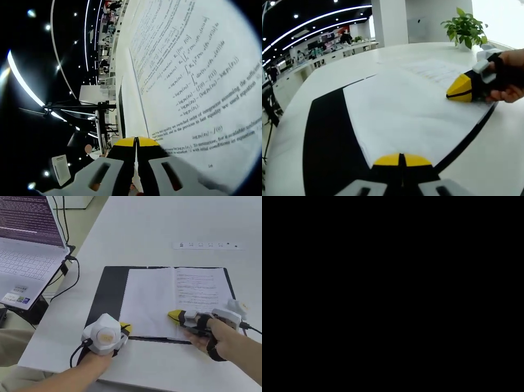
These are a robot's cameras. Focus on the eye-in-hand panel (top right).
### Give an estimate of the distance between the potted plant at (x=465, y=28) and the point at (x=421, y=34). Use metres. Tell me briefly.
Straight line: 2.77 m.

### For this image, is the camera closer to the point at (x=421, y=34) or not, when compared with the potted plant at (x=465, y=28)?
No

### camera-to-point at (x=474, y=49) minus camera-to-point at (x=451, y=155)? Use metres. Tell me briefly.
Close to 0.66 m.

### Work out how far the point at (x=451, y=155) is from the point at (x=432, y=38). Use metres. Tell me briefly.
~3.26 m

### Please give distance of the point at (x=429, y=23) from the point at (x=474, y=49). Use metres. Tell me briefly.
2.44 m or so.

